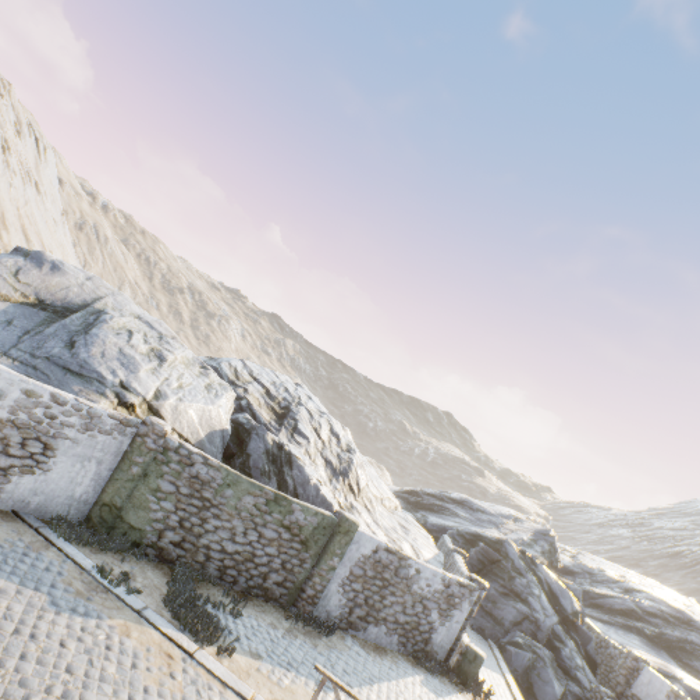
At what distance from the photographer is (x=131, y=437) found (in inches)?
423

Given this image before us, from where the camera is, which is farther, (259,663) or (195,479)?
(195,479)

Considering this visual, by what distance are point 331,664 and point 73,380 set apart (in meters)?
10.0

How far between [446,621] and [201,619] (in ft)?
30.2

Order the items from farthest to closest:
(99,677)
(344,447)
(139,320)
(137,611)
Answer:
(344,447) > (139,320) > (137,611) > (99,677)

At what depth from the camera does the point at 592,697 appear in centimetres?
1979

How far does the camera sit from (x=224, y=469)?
38.3 ft

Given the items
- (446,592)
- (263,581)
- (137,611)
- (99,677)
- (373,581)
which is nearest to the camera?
(99,677)

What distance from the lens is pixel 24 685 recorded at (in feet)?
18.5

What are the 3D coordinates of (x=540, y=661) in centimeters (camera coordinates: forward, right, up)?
(2010, 861, -1430)

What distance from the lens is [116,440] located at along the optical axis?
415 inches

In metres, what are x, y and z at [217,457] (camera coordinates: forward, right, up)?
(14.90, -4.65, -3.77)

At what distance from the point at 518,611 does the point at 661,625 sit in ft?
45.8

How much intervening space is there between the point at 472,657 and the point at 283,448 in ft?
31.0

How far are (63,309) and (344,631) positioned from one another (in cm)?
1370

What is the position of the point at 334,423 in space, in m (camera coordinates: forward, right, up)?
(25.63, -1.00, -4.39)

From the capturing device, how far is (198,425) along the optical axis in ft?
46.0

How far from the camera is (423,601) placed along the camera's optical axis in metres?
14.4

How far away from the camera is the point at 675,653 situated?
27.3m

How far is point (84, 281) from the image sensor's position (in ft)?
52.3

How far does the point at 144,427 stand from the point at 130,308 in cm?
807

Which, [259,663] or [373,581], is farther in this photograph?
[373,581]
